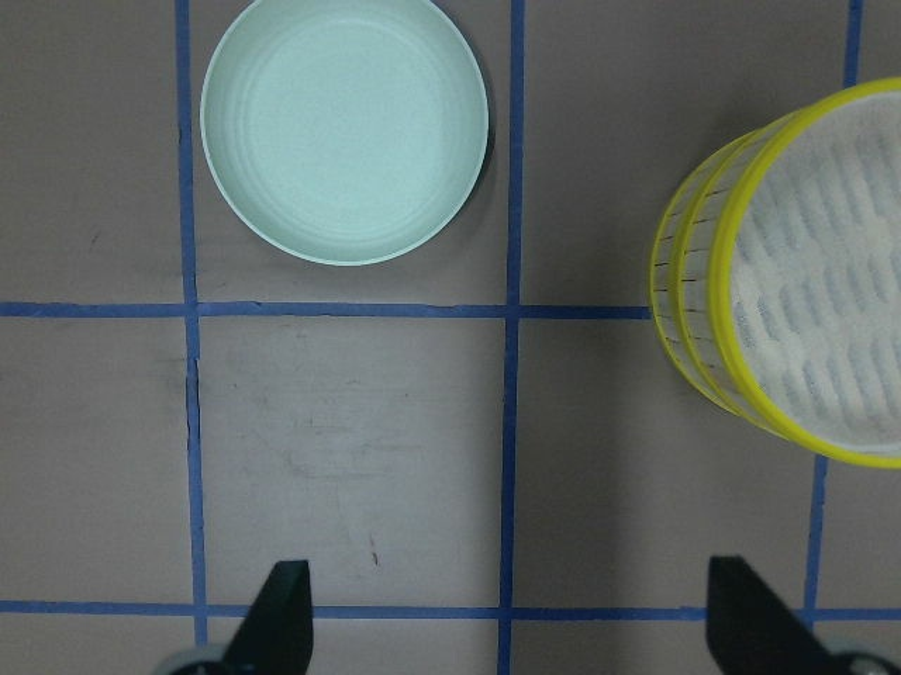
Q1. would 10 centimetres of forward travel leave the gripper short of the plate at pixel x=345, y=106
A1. Yep.

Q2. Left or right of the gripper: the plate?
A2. Left.

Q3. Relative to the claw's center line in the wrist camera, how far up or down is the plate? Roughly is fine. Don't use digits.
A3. Up nineteen centimetres.

